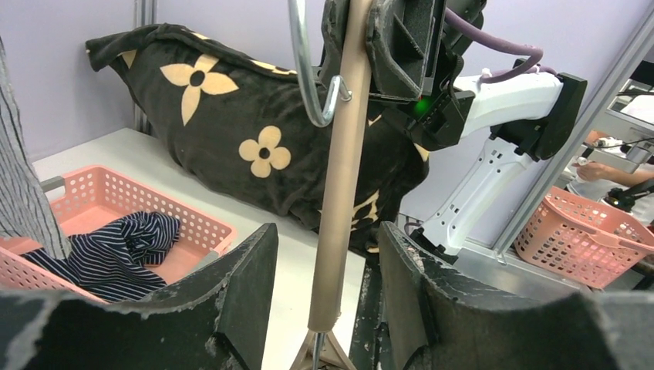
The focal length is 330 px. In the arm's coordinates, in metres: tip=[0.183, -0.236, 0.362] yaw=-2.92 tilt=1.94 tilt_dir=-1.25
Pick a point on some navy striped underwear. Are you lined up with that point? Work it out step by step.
Navy striped underwear: pixel (128, 246)
Going straight down, the gripper lands at: (327, 227)
Offset right in the image ≈ -0.227 m
Offset up in the image ≈ 0.251 m (as if seen from straight overhead; perspective puts the point's pixel below the landing spot)
Image right, in the arm's axes = (cos(yaw), sin(yaw)) = (cos(-2.92), sin(-2.92)) = (-0.976, -0.220)
Image up, in the arm's axes = (-sin(yaw), cos(yaw)) = (0.220, -0.976)
Move = offset right · image right + offset up · image up = -0.227 · (-0.976, -0.220) + 0.251 · (0.220, -0.976) = (0.277, -0.195) m
Target = tip + move = (0.183, -0.236) + (0.277, -0.195) = (0.460, -0.431) m
Distance to move = √(0.277² + (-0.195)²) = 0.339 m
Lined up (within 0.02 m)? 0.339 ≥ 0.02, so no
